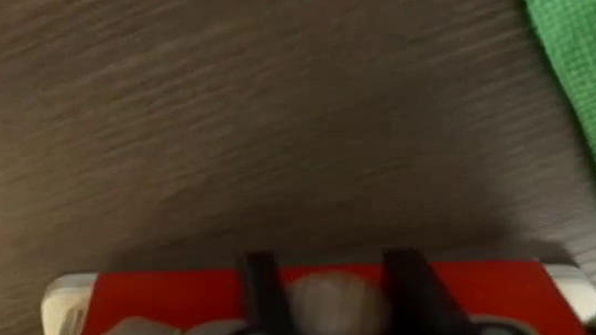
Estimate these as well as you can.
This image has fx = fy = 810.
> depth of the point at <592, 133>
8.2 inches
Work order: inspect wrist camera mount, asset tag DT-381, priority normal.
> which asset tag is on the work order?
The asset tag on the work order is DT-381.
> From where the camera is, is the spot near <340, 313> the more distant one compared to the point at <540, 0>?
No
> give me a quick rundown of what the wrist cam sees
A dark brown wood-grain surface fills most of the view, with a piece of green textured fabric at the top right. Along the bottom is a red object with white corners, partly cut off by the frame. Two blurry dark gripper fingers reach in over it, with a pale rounded blur between them.
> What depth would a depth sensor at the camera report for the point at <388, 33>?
7.9 inches
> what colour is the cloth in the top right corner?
Bright green.
